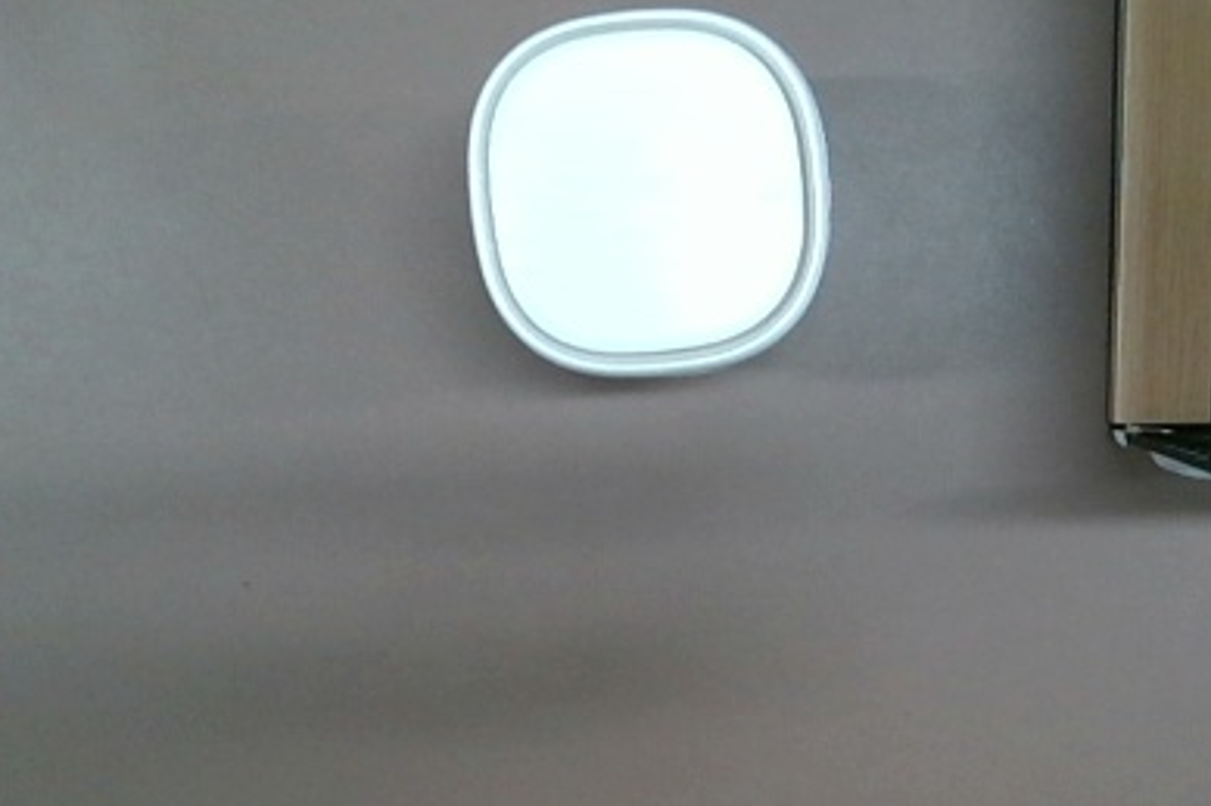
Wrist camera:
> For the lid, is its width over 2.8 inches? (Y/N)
Y
